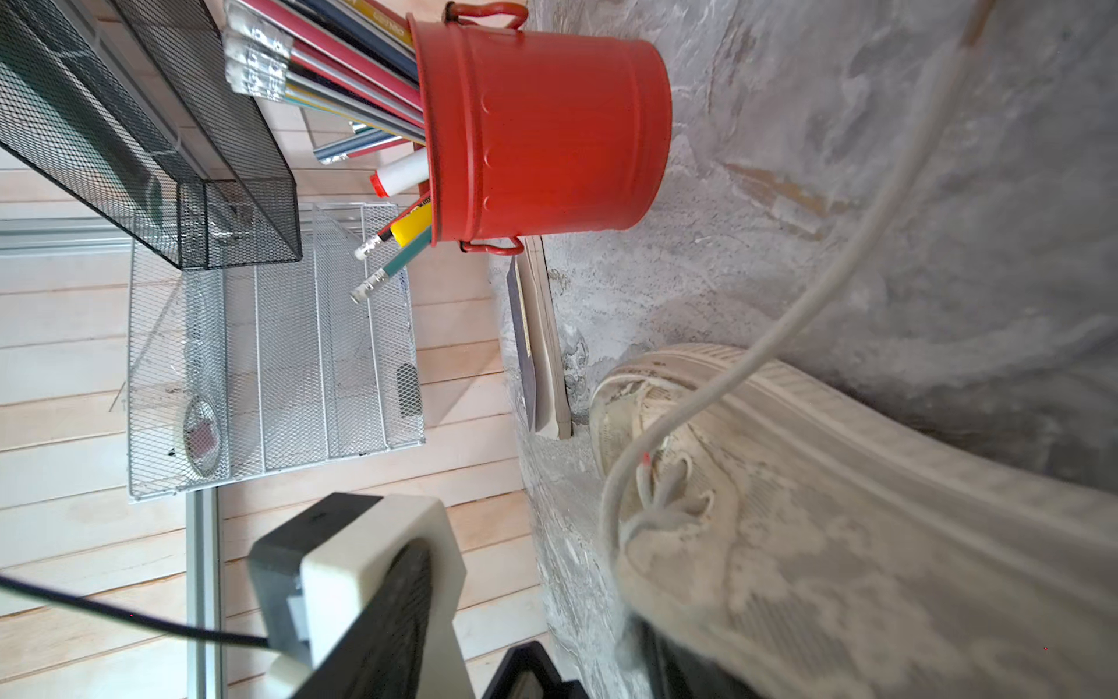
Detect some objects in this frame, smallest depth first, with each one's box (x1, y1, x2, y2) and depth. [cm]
1. pencil: [298, 0, 419, 82], 16.0 cm
2. pencil: [287, 72, 425, 143], 16.2 cm
3. red metal bucket: [408, 16, 671, 252], 17.4 cm
4. pencil: [351, 226, 432, 303], 19.6 cm
5. yellow highlighter: [390, 202, 433, 249], 21.4 cm

